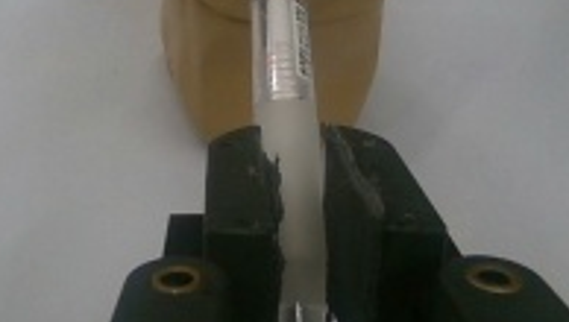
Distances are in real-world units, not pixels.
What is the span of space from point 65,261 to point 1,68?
90 mm

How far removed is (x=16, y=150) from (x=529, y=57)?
0.688 feet

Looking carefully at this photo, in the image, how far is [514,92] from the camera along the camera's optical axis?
0.264 meters

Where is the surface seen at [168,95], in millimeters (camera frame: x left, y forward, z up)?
(45, 241, 25)

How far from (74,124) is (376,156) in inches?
6.22

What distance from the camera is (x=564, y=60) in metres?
0.279

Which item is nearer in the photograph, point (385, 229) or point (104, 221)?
point (385, 229)

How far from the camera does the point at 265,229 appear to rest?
0.082 m

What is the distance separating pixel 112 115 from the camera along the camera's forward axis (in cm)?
23.1

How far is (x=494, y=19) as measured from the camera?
290 mm

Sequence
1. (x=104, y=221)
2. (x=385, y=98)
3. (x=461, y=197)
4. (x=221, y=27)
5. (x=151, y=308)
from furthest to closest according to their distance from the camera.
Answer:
(x=385, y=98) > (x=461, y=197) > (x=104, y=221) > (x=221, y=27) > (x=151, y=308)

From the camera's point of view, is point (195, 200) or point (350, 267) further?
point (195, 200)

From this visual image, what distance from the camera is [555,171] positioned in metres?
0.241

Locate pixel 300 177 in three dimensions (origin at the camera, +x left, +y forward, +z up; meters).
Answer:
(-0.002, 0.100, -0.003)

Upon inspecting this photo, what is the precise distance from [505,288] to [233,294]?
0.108 feet

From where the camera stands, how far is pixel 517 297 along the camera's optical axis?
0.075 m

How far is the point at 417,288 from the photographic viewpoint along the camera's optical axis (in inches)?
3.21

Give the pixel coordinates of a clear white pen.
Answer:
[277, 42]
